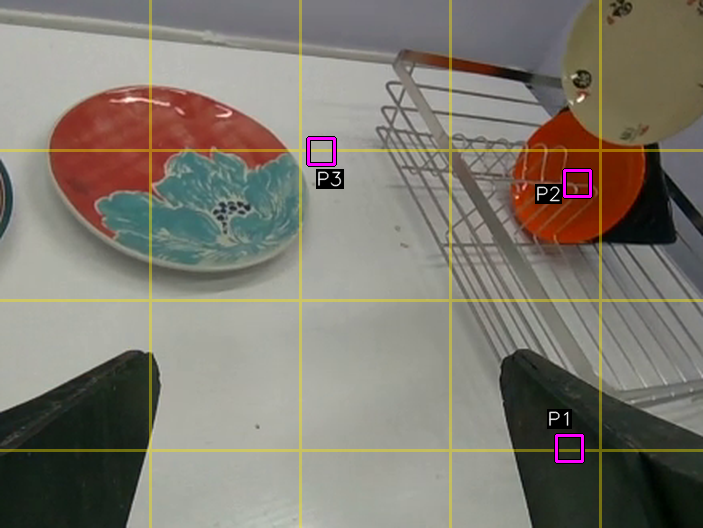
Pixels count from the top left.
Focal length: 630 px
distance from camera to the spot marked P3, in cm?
Approximately 66.2 centimeters
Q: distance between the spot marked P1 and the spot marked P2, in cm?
Approximately 61.7 centimeters
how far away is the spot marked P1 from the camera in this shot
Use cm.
Approximately 10.4 centimeters
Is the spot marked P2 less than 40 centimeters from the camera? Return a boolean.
False
